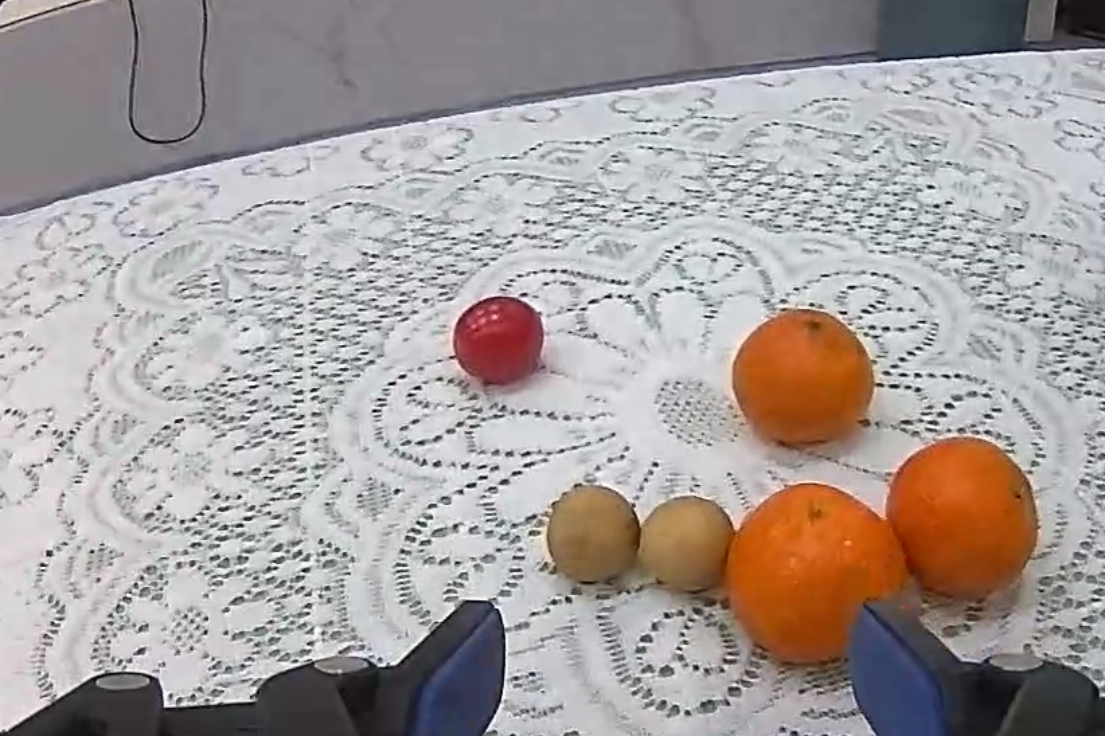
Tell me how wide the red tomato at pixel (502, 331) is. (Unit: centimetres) 3.1cm
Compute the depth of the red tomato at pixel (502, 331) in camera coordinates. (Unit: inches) 13.5in
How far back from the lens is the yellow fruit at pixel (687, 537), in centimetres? 26.6cm
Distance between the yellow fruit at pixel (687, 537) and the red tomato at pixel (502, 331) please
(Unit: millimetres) 115mm
